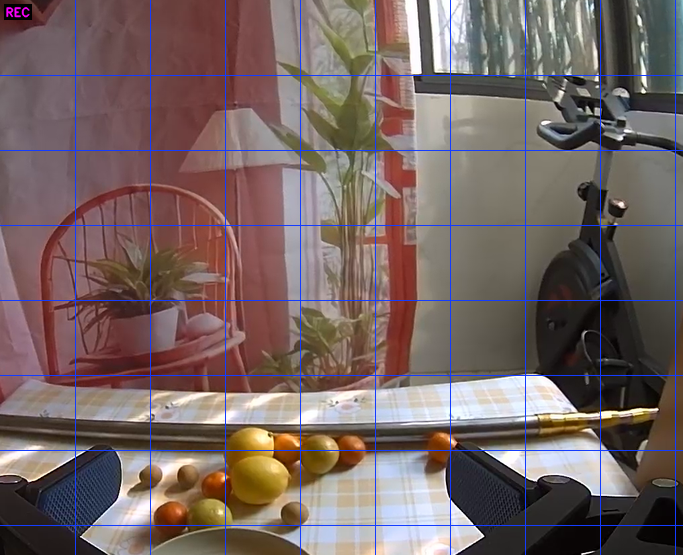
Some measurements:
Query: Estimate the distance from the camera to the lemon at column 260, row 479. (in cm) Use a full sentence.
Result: The lemon at column 260, row 479 is at a depth of 49.4 cm.
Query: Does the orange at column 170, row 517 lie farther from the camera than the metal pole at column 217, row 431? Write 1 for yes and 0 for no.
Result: 0
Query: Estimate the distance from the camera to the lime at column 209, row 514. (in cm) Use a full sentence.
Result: The lime at column 209, row 514 sits 44.7 cm from the camera.
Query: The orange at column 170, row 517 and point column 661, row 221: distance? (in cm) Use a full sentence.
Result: Point column 661, row 221 lies at a distance from the orange at column 170, row 517 of about 143.4 cm.
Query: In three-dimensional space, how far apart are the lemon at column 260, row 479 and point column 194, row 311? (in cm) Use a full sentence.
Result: A string stretched from the lemon at column 260, row 479 to point column 194, row 311 would measure 55.2 cm.
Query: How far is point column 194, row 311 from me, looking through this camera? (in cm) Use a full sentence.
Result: In camera coordinates, point column 194, row 311 has a depth of 98.3 cm.
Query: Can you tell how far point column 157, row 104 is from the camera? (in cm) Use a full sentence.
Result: The distance between the camera and point column 157, row 104 comes out to 84.3 cm.
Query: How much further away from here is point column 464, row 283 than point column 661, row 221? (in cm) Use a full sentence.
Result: Relative to the camera, point column 464, row 283 is deeper than point column 661, row 221 by 43.0 cm.
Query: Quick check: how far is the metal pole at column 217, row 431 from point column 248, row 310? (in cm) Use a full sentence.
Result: Measured in 3D, the distance from the metal pole at column 217, row 431 to point column 248, row 310 is 47.7 cm.
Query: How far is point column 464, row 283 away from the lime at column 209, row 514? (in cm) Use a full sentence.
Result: A string stretched from point column 464, row 283 to the lime at column 209, row 514 would measure 136.5 cm.
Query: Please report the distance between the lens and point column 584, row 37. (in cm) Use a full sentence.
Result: The distance from the camera to point column 584, row 37 is 155.6 cm.
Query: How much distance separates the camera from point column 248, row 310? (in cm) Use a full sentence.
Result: The camera is separated from point column 248, row 310 by 106.7 cm.
